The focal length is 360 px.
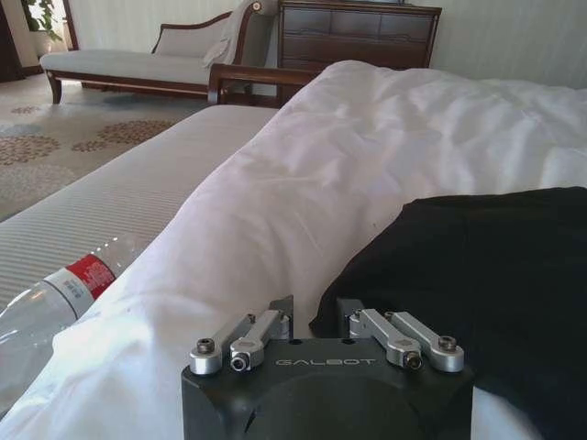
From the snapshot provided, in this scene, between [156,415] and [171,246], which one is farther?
[171,246]

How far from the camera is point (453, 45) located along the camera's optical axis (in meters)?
2.982

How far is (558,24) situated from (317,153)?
3433 millimetres

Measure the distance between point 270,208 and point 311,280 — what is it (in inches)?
3.08

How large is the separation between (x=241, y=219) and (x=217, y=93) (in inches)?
54.89

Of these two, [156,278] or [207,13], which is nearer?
[156,278]

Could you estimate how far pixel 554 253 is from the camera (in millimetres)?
285

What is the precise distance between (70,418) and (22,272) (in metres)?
0.487

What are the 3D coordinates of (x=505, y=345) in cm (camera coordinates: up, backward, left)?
(-6.9, -20.6, -12.1)

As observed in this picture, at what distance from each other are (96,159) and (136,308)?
2.204 m

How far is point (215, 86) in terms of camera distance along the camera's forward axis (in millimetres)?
1506

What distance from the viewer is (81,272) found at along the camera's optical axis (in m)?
0.417

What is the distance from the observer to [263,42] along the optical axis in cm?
290.6

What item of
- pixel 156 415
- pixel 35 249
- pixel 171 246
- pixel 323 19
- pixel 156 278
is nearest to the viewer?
pixel 156 415

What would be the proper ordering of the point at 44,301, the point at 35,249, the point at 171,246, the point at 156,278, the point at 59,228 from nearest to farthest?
1. the point at 156,278
2. the point at 171,246
3. the point at 44,301
4. the point at 35,249
5. the point at 59,228

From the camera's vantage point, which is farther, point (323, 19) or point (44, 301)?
point (323, 19)

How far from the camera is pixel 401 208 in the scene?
366mm

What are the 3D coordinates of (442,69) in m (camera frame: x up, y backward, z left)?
(1.333, -3.076, -1.261)

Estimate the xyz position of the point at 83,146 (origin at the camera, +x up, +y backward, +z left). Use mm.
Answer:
(492, -2243, 1324)

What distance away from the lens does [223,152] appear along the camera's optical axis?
3.259 feet

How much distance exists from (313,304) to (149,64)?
3.103m

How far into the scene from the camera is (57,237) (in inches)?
23.52

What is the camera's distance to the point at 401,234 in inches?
11.58
